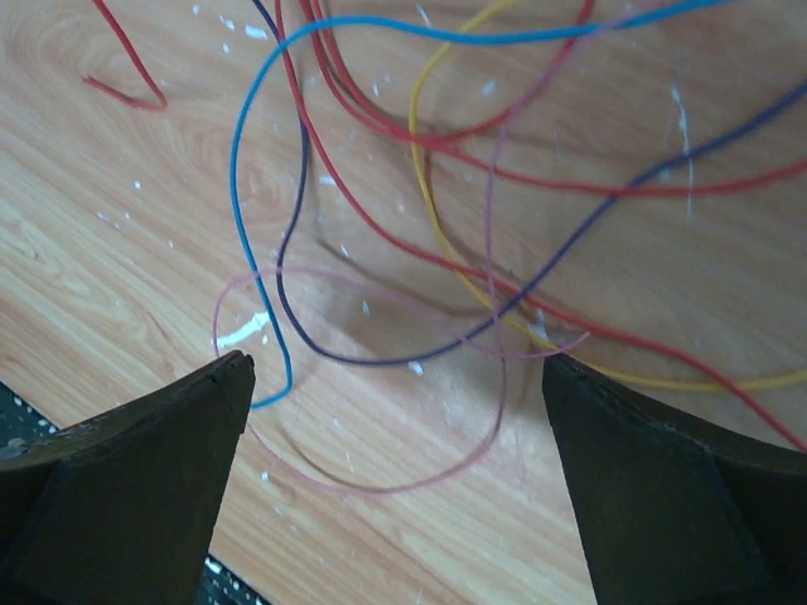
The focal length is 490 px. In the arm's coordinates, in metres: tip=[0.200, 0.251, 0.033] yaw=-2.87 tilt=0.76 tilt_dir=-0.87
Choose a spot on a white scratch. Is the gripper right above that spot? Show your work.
White scratch: at (259, 320)
Spot straight below the gripper: (403, 345)
Error right in the picture ~ -0.059 m
Error up in the picture ~ 0.004 m
Picture right, in the arm's axes = (cos(yaw), sin(yaw)) = (cos(-2.87), sin(-2.87)) = (-0.963, -0.268)
Picture up, in the arm's axes = (-sin(yaw), cos(yaw)) = (0.268, -0.963)
Move = error right * picture right + error up * picture up = -0.059 * (-0.963, -0.268) + 0.004 * (0.268, -0.963) = (0.058, 0.012) m
New position = tip + move = (0.200, 0.251) + (0.058, 0.012) = (0.258, 0.263) m
Distance to move = sqrt(0.058**2 + 0.012**2) = 0.059 m
Lined up (within 0.02 m)? 0.059 >= 0.02, so no
